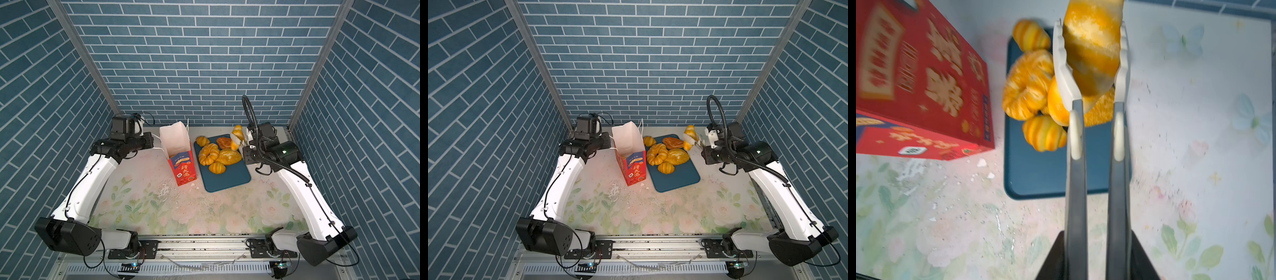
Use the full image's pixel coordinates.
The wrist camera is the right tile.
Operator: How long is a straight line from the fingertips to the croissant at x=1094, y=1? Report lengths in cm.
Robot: Around 15.4 cm to the croissant at x=1094, y=1.
